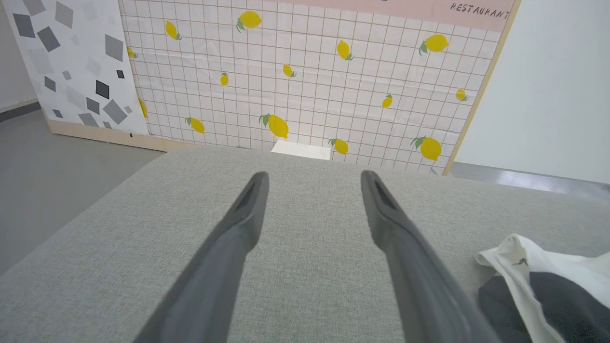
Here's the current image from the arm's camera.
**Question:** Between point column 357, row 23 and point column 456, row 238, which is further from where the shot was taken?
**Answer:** Point column 357, row 23

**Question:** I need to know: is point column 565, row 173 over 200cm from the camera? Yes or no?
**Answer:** No

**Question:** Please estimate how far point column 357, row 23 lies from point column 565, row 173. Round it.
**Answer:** Approx. 122cm

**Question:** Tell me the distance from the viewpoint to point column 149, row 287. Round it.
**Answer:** Approx. 21cm

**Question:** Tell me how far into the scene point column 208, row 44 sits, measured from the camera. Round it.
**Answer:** Approx. 80cm

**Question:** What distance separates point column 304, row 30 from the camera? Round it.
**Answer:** Approx. 75cm

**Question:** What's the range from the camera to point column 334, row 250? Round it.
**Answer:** Approx. 26cm

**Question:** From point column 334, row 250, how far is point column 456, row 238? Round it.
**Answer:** Approx. 15cm

